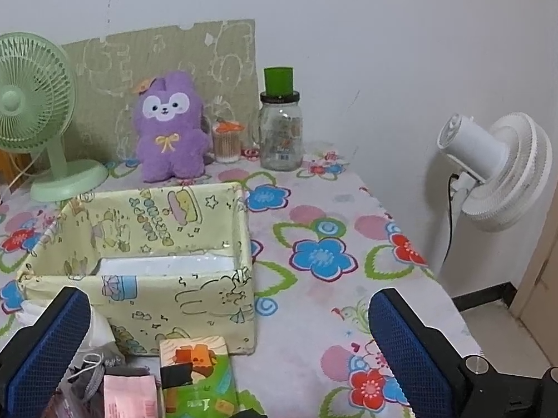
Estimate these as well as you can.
Q: Measure the width of the purple plush toy from the image.
(a) 0.176m (b) 0.123m
A: (b) 0.123m
Q: Which of the two, the purple plush toy or the green desk fan, is further from the camera?
(a) the purple plush toy (b) the green desk fan
A: (a) the purple plush toy
Q: Need the farther of the yellow cartoon-print box and the green lid from the camera.
(a) the yellow cartoon-print box (b) the green lid
A: (b) the green lid
Q: camera to the pink packet distance pls
(a) 0.208m (b) 0.121m
A: (a) 0.208m
